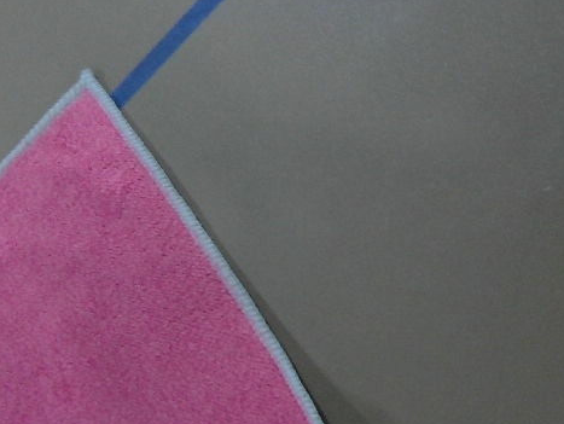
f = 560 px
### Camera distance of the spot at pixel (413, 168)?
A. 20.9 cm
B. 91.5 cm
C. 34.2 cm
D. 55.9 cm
A

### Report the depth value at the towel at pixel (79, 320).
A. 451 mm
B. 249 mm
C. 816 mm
B

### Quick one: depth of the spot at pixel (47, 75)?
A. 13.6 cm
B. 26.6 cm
B

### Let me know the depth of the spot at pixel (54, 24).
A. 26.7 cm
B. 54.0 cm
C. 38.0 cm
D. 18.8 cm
A

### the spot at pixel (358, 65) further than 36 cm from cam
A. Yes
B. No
B

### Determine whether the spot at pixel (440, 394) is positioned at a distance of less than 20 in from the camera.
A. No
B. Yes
B

